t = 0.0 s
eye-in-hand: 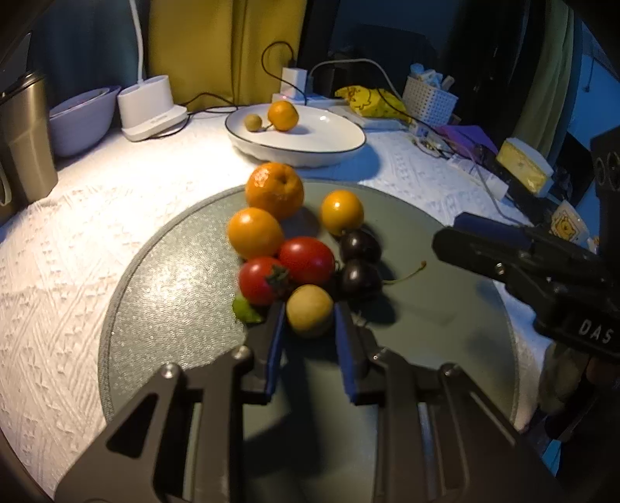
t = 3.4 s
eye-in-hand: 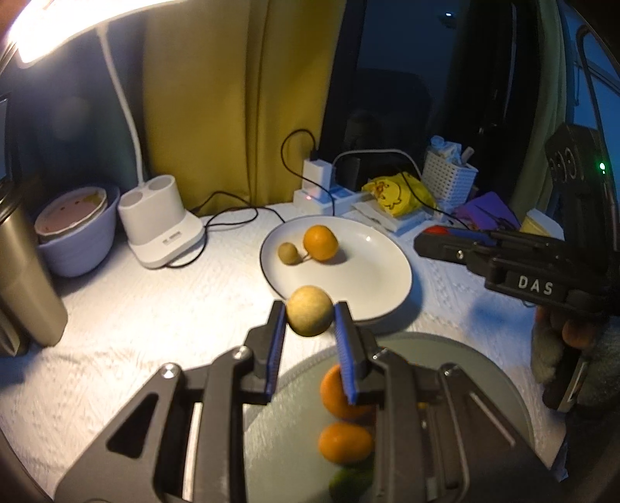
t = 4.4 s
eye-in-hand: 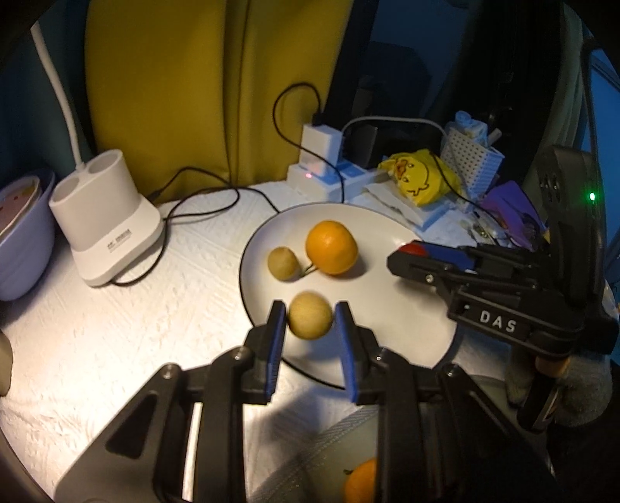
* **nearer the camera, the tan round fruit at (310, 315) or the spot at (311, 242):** tan round fruit at (310, 315)
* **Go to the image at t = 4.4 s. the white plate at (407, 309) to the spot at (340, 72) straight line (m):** 0.325
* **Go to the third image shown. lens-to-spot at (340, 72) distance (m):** 0.272
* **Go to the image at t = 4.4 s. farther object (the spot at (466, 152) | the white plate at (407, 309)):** spot at (466, 152)
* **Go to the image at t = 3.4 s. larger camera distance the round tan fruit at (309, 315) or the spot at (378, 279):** spot at (378, 279)
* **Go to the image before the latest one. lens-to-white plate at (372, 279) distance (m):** 0.278
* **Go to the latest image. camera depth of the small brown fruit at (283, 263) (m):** 0.176
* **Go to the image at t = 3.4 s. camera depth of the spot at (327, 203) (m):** 0.376
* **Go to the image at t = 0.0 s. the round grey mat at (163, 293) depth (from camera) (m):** 0.125
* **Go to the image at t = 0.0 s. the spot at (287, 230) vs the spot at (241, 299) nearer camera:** spot at (241, 299)
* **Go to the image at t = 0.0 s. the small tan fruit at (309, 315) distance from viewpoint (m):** 0.111
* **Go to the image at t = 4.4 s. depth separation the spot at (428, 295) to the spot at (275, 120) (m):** 0.039
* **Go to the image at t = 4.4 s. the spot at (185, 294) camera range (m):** 0.166
